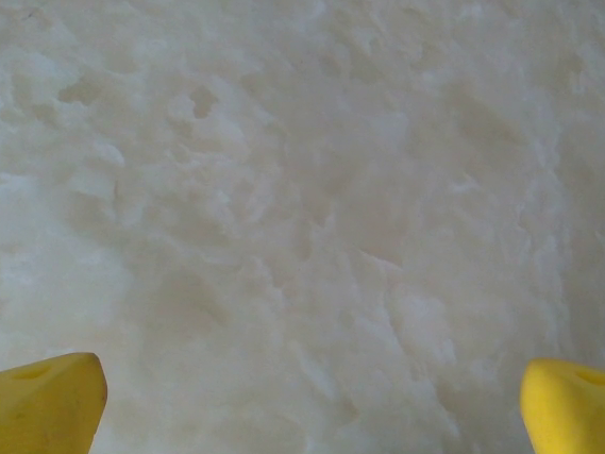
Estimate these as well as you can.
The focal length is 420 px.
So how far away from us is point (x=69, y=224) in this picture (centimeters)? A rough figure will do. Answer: It's about 16 cm away.
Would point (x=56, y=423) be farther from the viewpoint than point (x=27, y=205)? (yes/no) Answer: no
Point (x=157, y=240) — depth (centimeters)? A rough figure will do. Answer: Maybe 17 cm.
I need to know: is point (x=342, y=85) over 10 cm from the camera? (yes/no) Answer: yes
